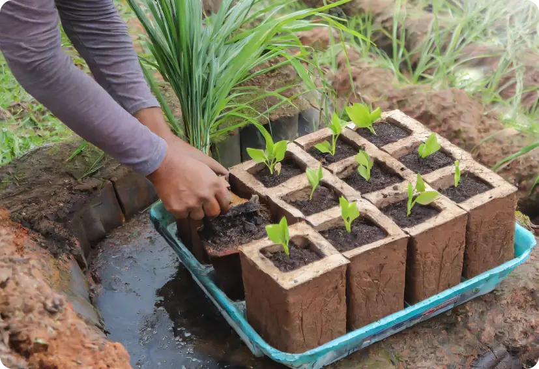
Q: What's the minimum gripper opening that fits around the young sprout at (269, 152)?
[1] 10.9 centimetres [2] 5.2 centimetres
A: 2
Q: Camera distance of the coir pot block at (296, 293)?
[1] 189.3 centimetres [2] 95.9 centimetres
A: 2
Q: Depth to the young sprout at (269, 152), please.
[1] 56.0 centimetres [2] 453.0 centimetres [3] 112.4 centimetres [4] 225.6 centimetres
A: 3
